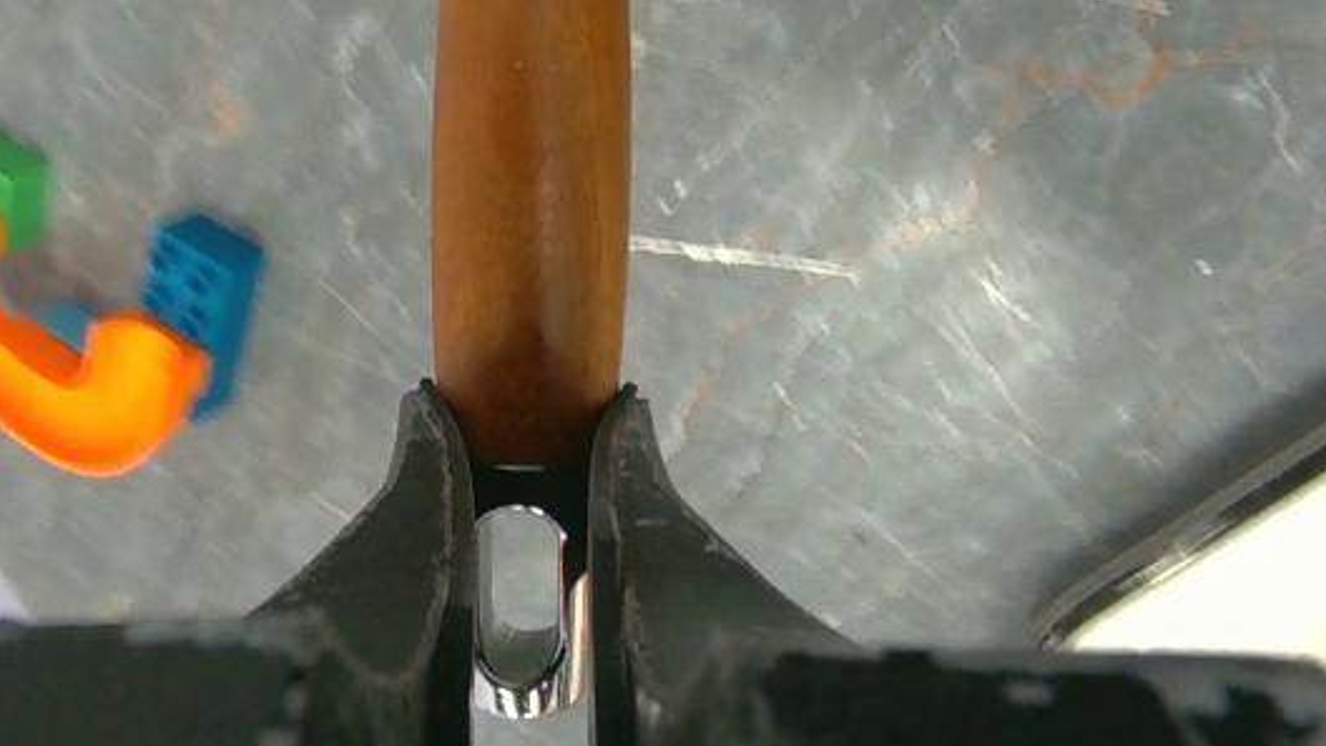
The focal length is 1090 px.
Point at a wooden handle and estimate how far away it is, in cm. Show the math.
Pixel: (528, 237)
Opposite edges: (435, 144), (629, 144)
Span in the image = 629 − 435 = 194 px
True span ≈ 2.3 cm
Depth = focal length × true span / span in the image = 1090 × 2.3 / 194 = 12.9 cm
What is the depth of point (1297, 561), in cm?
24.5
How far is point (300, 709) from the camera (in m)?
0.032
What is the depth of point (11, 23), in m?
0.373
